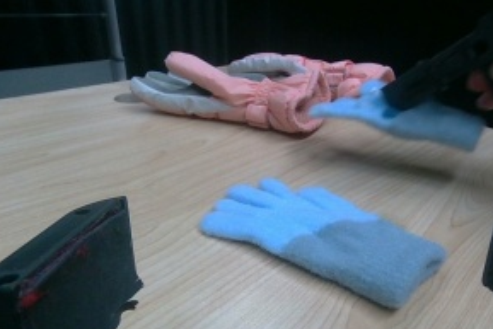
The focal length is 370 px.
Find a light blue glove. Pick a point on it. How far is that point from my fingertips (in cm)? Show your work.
Where the fingertips would meet: at (306, 226), depth ≈ 11.4 cm
Light blue glove: at (306, 224), depth ≈ 21.6 cm
Ahead = object depth - fingertip depth = 21.6 - 11.4 = 10.2 cm
Right of the fingertips ≈ 0.9 cm
Down from the fingertips ≈ 0.6 cm
Total distance = √(ahead² + right² + down²) = √(10.2² + 0.9² + 0.6²) = 10.3 cm
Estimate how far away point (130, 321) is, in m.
0.16
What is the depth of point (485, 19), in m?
0.22
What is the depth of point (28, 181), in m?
0.27
